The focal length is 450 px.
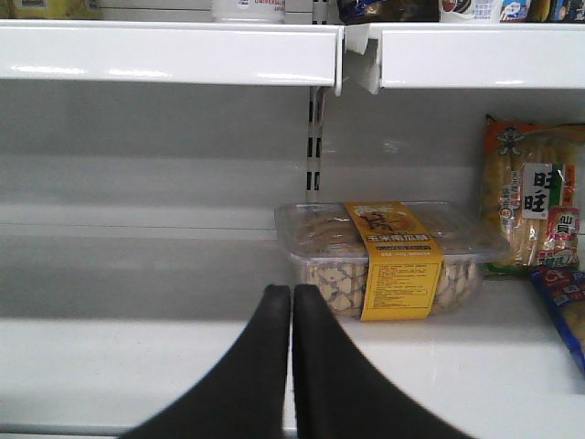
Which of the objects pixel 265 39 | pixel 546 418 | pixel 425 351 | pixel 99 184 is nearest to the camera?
pixel 265 39

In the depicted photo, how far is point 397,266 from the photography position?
44.9 centimetres

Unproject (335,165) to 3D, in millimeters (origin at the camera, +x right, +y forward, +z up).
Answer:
(61, 639, 58)

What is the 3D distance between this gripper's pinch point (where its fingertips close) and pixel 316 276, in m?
0.35

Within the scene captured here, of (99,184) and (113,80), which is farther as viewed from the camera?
(99,184)

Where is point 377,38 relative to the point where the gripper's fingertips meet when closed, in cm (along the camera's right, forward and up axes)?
(4.2, 10.6, 11.4)

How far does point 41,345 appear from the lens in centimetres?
46.2

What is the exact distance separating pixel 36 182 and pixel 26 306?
0.22 m

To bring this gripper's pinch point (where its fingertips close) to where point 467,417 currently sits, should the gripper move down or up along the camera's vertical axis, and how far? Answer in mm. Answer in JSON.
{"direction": "down", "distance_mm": 140}

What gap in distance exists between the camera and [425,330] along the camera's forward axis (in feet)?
1.54

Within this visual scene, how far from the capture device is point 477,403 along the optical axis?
379 mm

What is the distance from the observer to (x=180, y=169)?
0.65 metres

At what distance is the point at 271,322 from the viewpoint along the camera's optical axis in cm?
9.4

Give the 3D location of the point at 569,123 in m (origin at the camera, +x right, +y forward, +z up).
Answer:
(0.368, 0.605, 0.111)

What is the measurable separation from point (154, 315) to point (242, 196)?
0.22 meters

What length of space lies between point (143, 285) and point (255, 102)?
279mm

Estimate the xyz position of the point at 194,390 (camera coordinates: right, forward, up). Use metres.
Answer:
(-0.015, 0.070, -0.029)

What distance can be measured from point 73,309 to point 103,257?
0.12 metres

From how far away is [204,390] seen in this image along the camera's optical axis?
0.07 metres

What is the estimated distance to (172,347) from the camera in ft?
1.49

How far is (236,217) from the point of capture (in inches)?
26.58

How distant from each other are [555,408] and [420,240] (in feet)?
0.60

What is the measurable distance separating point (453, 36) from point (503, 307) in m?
0.39

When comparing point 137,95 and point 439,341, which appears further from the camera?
point 137,95

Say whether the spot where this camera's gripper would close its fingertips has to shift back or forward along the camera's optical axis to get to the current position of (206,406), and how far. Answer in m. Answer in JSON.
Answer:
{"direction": "back", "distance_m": 0.055}

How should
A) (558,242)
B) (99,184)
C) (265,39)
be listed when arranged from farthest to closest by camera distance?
(99,184) > (558,242) > (265,39)

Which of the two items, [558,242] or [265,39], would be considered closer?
[265,39]
